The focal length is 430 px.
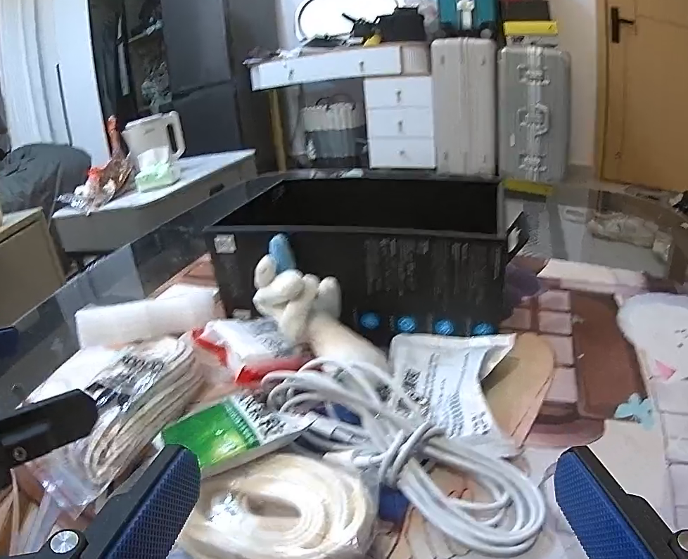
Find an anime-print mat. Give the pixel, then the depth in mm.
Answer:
[638, 405], 183 mm

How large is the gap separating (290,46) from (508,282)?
2618 mm

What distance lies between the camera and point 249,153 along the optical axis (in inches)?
60.03

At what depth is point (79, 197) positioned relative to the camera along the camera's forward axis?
1.280m

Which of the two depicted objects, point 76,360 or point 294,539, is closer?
point 294,539

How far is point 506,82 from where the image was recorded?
174.0cm

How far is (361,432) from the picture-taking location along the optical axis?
18.3 centimetres

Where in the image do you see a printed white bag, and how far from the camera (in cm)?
[448, 378], 21.0 cm

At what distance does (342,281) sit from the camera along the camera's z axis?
0.237 meters

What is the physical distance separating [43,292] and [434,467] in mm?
821

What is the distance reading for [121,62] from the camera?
245.2 cm

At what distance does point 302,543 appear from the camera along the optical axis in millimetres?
124

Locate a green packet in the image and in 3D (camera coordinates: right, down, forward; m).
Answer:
[224,426], at (-0.052, 0.061, 0.171)

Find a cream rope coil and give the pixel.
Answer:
(280, 518)

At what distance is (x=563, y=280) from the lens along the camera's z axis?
310 mm

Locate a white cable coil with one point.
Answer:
[427, 463]

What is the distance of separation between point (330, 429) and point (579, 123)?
2.505 metres

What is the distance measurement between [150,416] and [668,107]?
2.703 metres

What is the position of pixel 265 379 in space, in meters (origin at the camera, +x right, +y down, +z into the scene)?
(-0.036, 0.045, 0.191)

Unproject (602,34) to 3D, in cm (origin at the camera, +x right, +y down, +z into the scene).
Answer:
(135.6, -140.4, 177.9)

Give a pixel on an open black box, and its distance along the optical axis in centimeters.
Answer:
(364, 257), 22.8 centimeters

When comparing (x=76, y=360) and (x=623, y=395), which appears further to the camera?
(x=76, y=360)

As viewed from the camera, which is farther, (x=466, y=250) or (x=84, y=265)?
(x=84, y=265)
